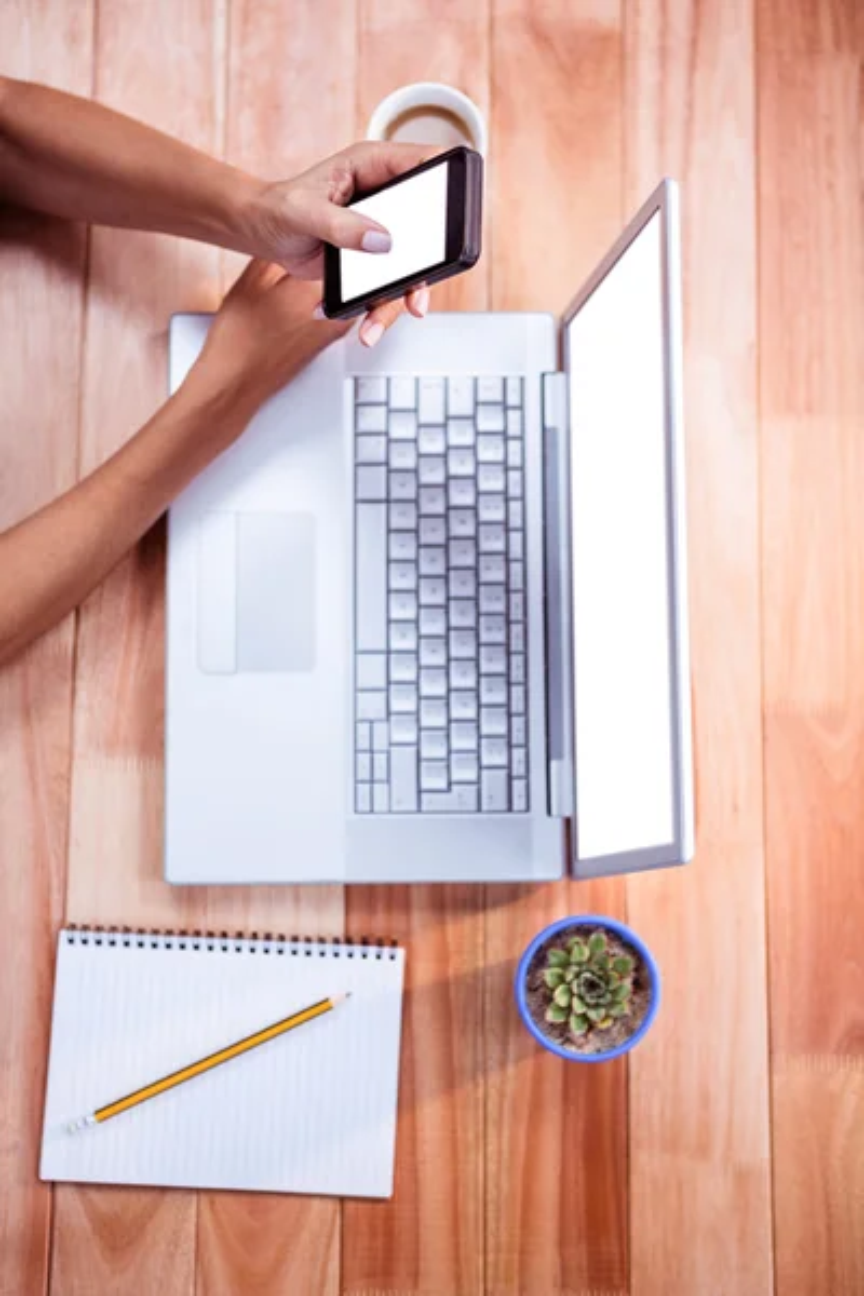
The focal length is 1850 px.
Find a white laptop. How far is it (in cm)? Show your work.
Pixel: (446, 603)
Opposite edges: (271, 882), (672, 189)
Size in pixels = √((672 − 271)² + (882 − 189)²) = 801 px
True size ≈ 48.2 cm
Distance = focal length × true size / size in pixels = 1850 × 48.2 / 801 = 111.3 cm
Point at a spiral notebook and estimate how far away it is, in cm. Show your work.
Pixel: (243, 1098)
Opposite edges: (52, 1050), (398, 1072)
Size in pixels = √((398 − 52)² + (1072 − 1050)²) = 347 px
True size ≈ 21.4 cm
Distance = focal length × true size / size in pixels = 1850 × 21.4 / 347 = 114.1 cm
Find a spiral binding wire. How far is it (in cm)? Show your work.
Pixel: (236, 940)
Opposite edges: (63, 936), (396, 949)
Size in pixels = √((396 − 63)² + (949 − 936)²) = 333 px
True size ≈ 20.7 cm
Distance = focal length × true size / size in pixels = 1850 × 20.7 / 333 = 115.0 cm
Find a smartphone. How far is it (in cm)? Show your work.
Pixel: (415, 234)
Opposite edges: (327, 316), (482, 165)
Size in pixels = √((482 − 327)² + (316 − 165)²) = 216 px
True size ≈ 11.5 cm
Distance = focal length × true size / size in pixels = 1850 × 11.5 / 216 = 98.5 cm
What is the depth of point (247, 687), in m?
1.118
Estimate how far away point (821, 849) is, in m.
1.172
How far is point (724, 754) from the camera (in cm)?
117.6
